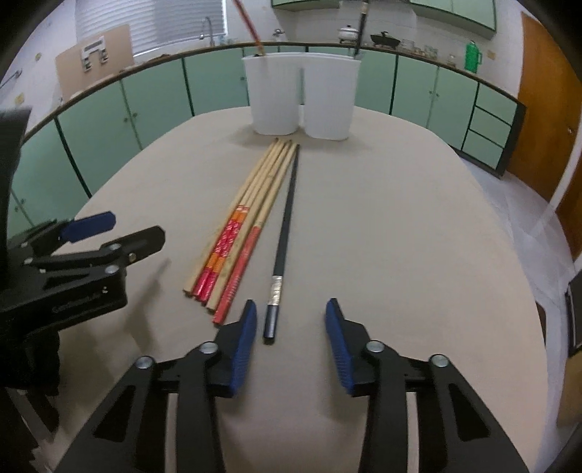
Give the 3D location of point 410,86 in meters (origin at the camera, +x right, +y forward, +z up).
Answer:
(1.017, 1.324, 1.371)

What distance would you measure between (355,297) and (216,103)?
1700 millimetres

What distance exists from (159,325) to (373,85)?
224.5cm

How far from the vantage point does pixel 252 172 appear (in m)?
0.222

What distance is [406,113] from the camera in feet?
5.044

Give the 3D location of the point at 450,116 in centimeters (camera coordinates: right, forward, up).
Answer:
(133.5, 126.4, 109.1)

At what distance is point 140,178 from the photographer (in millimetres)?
249

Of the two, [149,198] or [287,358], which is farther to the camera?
[149,198]

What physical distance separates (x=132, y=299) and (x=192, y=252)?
6.0 centimetres

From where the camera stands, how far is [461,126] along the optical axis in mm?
1245

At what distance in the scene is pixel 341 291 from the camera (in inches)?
5.17

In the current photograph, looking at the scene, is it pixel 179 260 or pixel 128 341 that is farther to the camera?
pixel 179 260

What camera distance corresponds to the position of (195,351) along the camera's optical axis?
73mm

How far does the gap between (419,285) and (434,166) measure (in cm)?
19.9

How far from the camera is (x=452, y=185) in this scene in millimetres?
209

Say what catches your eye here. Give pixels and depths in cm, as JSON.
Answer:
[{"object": "black chopstick", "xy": [286, 233], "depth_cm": 16.3}]

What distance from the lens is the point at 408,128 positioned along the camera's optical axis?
0.317 m

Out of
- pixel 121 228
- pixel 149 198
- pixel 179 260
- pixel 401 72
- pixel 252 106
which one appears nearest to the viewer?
pixel 179 260
